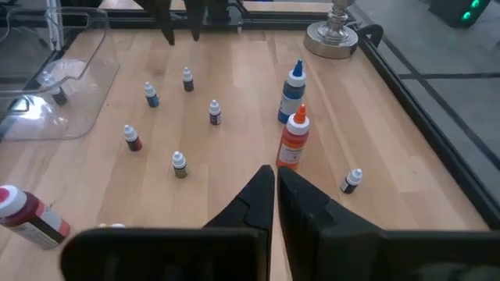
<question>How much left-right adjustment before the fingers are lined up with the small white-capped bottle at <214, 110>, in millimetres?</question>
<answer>About 70 millimetres left, I think.</answer>
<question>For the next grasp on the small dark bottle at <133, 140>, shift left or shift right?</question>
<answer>Left, no doubt.</answer>
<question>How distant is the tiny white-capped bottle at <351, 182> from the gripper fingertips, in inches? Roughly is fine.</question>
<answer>That's about 11 inches.</answer>
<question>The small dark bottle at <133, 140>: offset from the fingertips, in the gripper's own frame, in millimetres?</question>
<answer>The hand-frame displacement from the fingertips to the small dark bottle at <133, 140> is 187 millimetres left, 80 millimetres down and 262 millimetres forward.</answer>
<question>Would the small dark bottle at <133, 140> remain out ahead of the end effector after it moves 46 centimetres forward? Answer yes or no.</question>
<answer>No</answer>
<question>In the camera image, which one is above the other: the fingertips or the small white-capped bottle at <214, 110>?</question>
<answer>The small white-capped bottle at <214, 110> appears above the fingertips in the camera image.</answer>
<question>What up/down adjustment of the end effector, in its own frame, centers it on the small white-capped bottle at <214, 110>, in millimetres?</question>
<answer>It's 49 millimetres down.</answer>
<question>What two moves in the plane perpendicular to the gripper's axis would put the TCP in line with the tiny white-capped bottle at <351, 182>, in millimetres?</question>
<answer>The gripper should go 130 millimetres right and 123 millimetres down.</answer>
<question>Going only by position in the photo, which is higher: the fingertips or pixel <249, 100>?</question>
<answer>Pixel <249, 100> is higher in the photo.</answer>
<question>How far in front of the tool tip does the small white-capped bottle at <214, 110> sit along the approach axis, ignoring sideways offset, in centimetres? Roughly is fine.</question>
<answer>32 centimetres forward.</answer>
